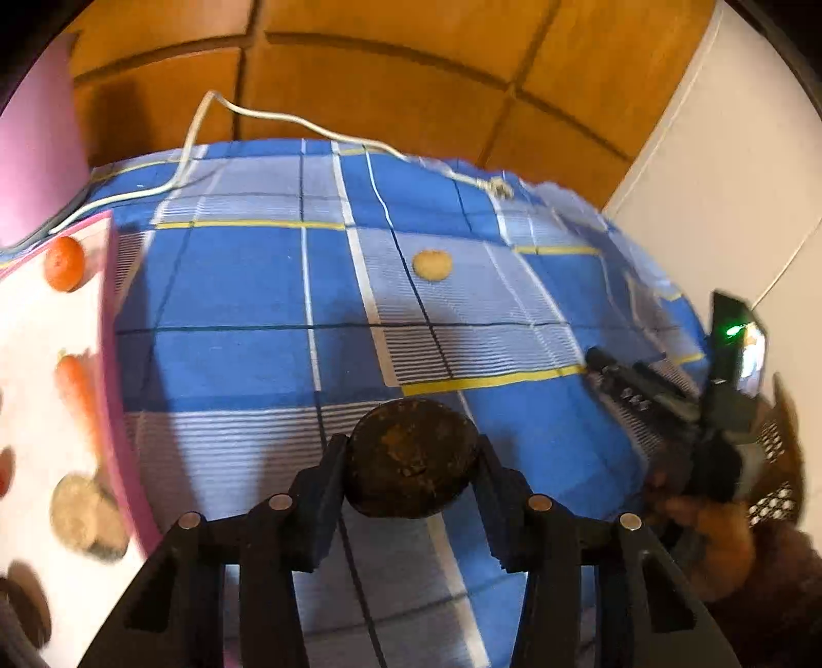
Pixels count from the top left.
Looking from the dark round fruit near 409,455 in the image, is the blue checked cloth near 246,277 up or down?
up
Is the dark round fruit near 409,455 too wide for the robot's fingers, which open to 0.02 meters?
Yes.
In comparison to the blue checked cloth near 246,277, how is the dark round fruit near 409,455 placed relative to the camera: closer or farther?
closer
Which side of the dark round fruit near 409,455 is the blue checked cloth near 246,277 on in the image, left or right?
left
